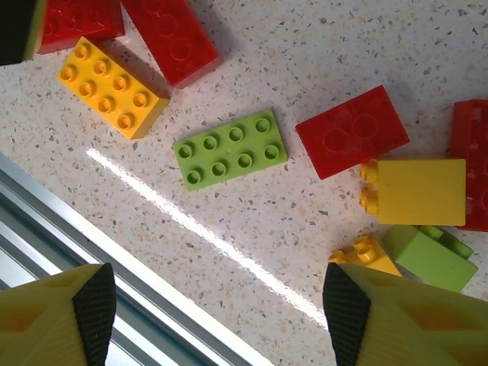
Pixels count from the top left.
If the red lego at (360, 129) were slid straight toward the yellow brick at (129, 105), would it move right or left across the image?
Left
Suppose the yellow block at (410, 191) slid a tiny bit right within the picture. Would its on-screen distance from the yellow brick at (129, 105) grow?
Yes
